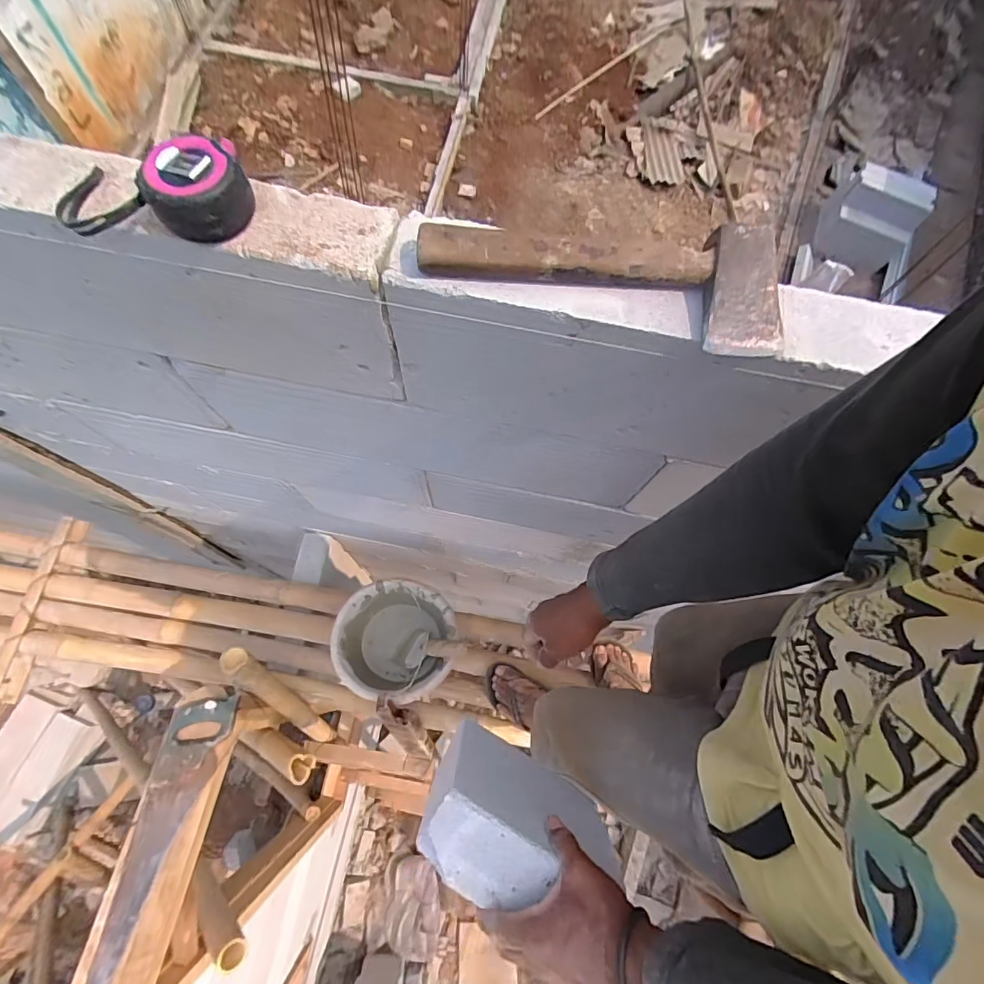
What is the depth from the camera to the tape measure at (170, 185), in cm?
36.4
